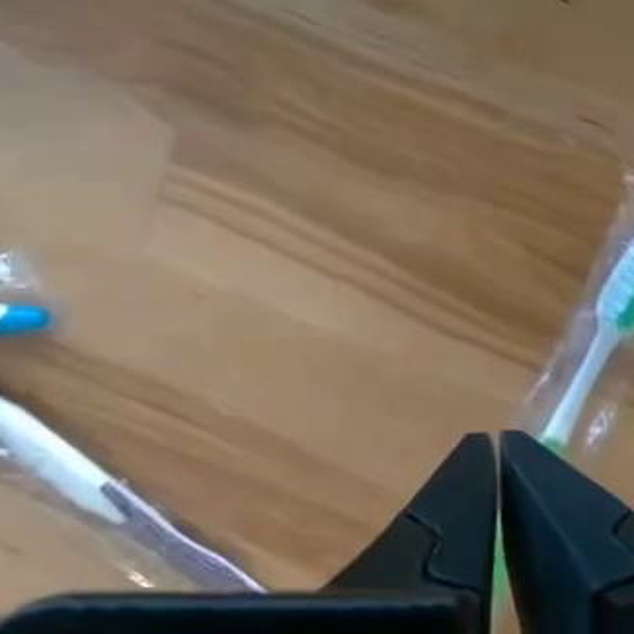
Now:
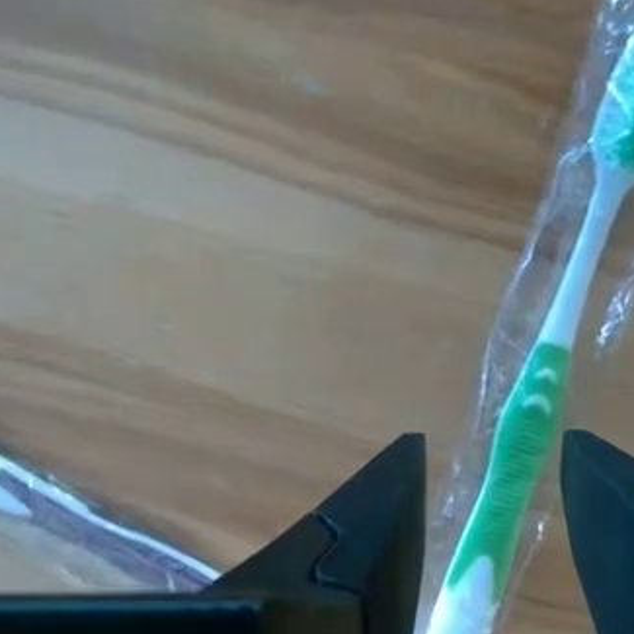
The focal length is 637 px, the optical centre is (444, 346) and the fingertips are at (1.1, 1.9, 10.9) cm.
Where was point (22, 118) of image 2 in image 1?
[184, 222]
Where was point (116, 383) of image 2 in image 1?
[211, 427]
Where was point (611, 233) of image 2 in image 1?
[603, 368]
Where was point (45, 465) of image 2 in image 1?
[140, 485]
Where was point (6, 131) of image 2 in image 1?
[168, 229]
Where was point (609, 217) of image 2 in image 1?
[603, 358]
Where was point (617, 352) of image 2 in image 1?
[599, 450]
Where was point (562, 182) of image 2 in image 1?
[575, 330]
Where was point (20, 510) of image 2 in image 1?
[118, 519]
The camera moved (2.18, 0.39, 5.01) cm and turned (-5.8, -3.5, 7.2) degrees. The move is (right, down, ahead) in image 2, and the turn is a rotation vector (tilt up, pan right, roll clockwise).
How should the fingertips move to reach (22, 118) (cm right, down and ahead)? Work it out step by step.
Same point in image 1: (184, 222)
Lens distortion: small
Without the rotation = (184, 222) rotated by (5.8, 3.5, -7.2) degrees = (206, 189)
Disparity in x = 206 − 22 = 184 px
Pixels from centre = 206 − 444 = -238 px
Depth = (focal length × move right − pixels from centre × move ahead) ÷ disparity = (637 × 2.18 − (-238) × 5.01) ÷ 184 = (1388.66 − (-1192.38)) ÷ 184 = 2581.04 ÷ 184 = 14.0 cm
Right of the camera ≈ -9.4 cm
Down from the camera ≈ -5.1 cm
Offset = (right, down, depth) − fingertips = (-9.4, -5.1, 14.0) − (1.1, 1.9, 10.9) = (-10.5, -7.0, 3.1) cm
Between the fingers? no
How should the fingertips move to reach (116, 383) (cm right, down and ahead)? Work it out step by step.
Same point in image 1: (211, 427)
Lens distortion: small
Without the rotation = (211, 427) rotated by (5.8, 3.5, -7.2) degrees = (264, 387)
Disparity in x = 264 − 116 = 148 px
Pixels from centre = 264 − 444 = -180 px
Depth = (focal length × move right − pixels from centre × move ahead) ÷ disparity = (637 × 2.18 − (-180) × 5.01) ÷ 148 = (1388.66 − (-901.8)) ÷ 148 = 2290.46 ÷ 148 = 15.5 cm
Right of the camera = (x − centre x) × depth ÷ focal length = (116 − 444) × 15.5 ÷ 637 = -8.0 cm
Down from the camera = (y − centre y) × depth ÷ focal length = (383 − 346) × 15.5 ÷ 637 = 0.9 cm
Offset = (right, down, depth) − fingertips = (-8.0, 0.9, 15.5) − (1.1, 1.9, 10.9) = (-9.1, -1.0, 4.6) cm
Between the fingers? no
